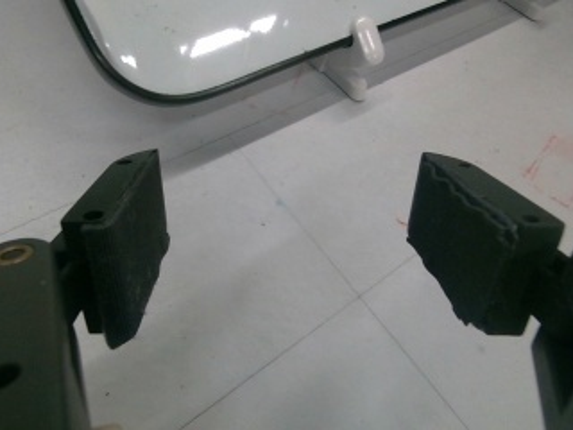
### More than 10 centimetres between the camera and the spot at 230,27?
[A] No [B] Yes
B

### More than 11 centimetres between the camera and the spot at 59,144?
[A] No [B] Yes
B

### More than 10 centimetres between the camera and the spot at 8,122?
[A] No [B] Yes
B

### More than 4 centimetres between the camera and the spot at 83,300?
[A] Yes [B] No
A

